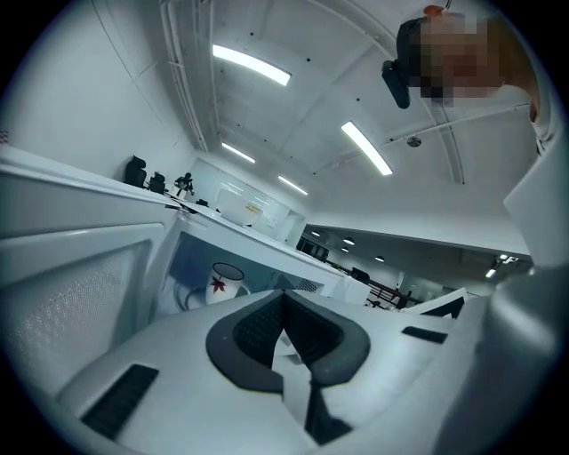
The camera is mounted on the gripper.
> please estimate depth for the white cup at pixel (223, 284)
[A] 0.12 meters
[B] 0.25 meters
B
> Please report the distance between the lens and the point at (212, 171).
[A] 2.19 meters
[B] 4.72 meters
B
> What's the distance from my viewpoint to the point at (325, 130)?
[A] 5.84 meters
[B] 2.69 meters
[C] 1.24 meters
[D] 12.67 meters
B
